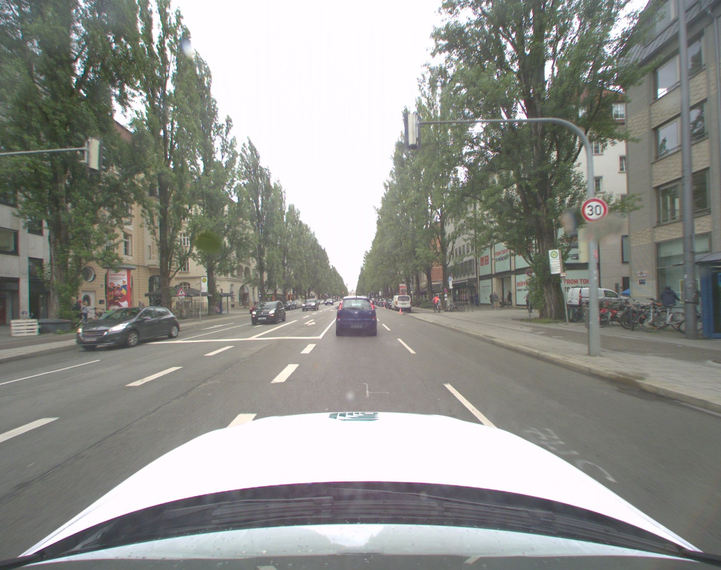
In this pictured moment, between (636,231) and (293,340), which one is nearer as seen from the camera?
(293,340)

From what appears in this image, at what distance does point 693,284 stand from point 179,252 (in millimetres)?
30064

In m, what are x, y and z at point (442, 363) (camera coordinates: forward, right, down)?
(6.99, 1.86, 1.80)

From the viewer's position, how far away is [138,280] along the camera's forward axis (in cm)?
3229

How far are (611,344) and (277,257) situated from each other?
163 feet

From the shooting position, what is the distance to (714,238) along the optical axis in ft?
50.0

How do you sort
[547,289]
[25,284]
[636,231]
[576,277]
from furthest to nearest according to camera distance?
[576,277] → [25,284] → [636,231] → [547,289]

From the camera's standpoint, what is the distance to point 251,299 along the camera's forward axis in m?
64.7

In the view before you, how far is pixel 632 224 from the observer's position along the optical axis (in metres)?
19.5

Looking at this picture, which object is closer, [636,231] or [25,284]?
[636,231]

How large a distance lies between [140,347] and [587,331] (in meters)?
16.9

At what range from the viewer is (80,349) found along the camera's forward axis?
10748 mm

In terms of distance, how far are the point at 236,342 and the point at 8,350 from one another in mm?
7875

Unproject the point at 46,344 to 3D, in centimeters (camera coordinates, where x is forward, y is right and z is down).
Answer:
(1128, -1229, 232)

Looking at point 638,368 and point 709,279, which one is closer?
point 638,368

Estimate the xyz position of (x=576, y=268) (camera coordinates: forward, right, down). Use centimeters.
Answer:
(2783, 1914, -141)

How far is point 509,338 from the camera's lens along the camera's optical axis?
35.1ft

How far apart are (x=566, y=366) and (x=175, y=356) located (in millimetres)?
10050

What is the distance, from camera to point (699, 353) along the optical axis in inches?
301

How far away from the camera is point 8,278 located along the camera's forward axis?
779 inches

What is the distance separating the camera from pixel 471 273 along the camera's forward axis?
4479 centimetres

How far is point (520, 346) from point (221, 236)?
31.9 m

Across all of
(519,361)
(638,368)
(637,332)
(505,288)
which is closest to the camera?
(638,368)
